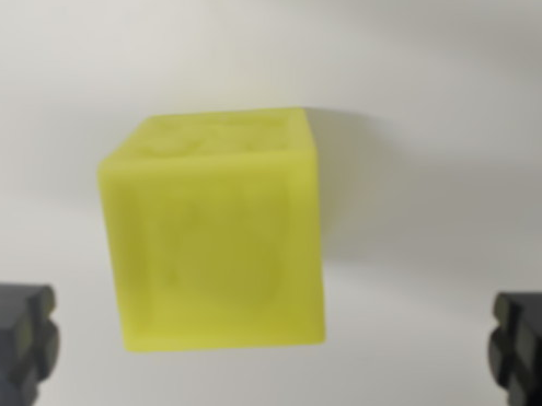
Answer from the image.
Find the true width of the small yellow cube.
54 mm
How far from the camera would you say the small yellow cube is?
141 mm
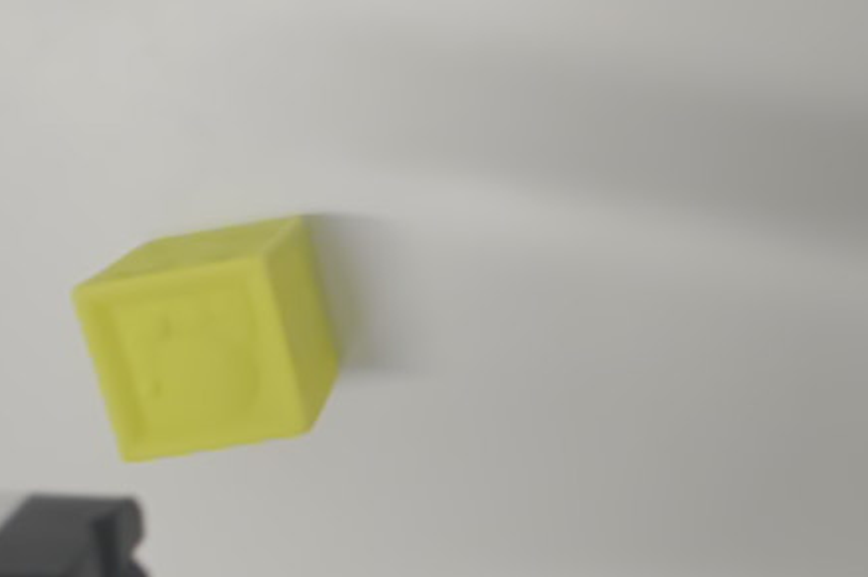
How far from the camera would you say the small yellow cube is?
282 mm
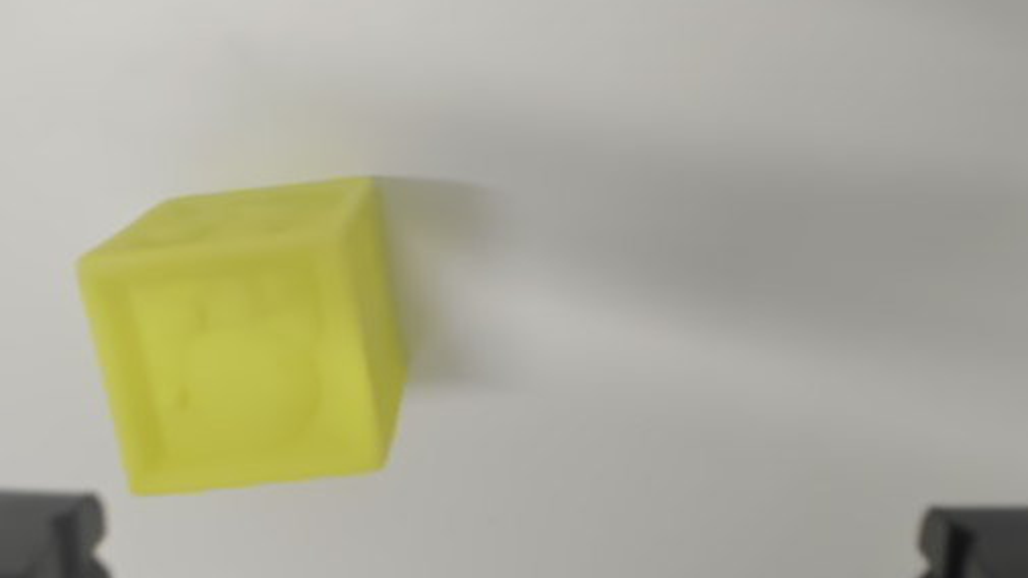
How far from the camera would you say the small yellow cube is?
213 mm
